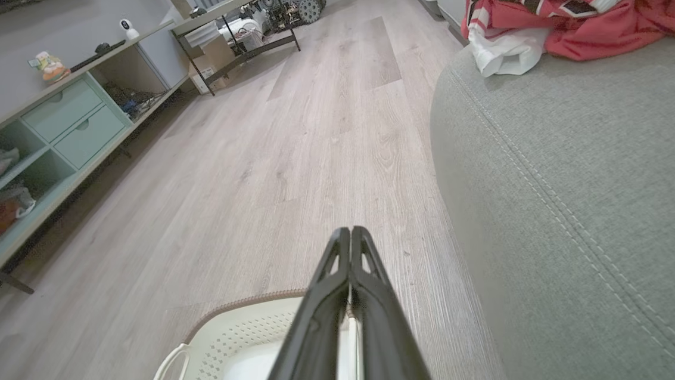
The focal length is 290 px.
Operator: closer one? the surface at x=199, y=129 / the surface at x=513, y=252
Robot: the surface at x=513, y=252
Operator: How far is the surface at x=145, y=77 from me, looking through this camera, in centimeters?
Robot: 201 cm
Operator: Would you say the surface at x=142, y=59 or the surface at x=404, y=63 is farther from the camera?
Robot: the surface at x=142, y=59
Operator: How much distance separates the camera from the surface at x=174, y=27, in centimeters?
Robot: 199 cm
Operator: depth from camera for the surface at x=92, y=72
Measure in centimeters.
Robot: 194 cm
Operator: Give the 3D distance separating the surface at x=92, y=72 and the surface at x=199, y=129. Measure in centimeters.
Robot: 90 cm
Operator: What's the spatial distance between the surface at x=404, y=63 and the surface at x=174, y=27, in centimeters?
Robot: 159 cm
